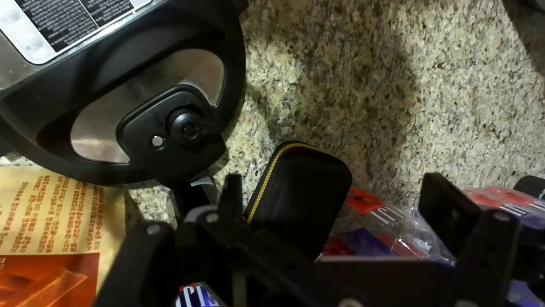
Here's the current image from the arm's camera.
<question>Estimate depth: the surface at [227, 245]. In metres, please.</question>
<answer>0.097 m</answer>
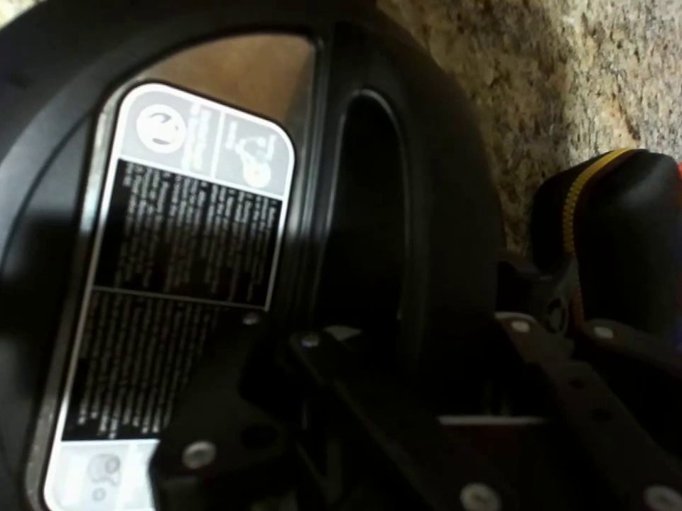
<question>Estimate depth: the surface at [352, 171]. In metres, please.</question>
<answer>0.139 m</answer>
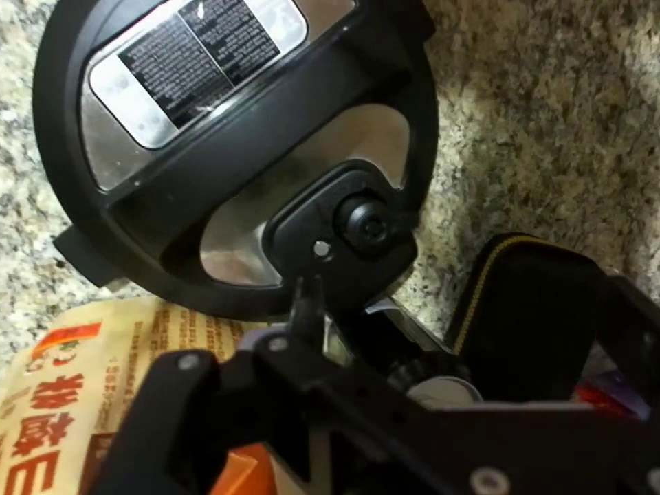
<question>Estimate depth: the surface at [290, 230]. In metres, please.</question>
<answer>0.276 m</answer>
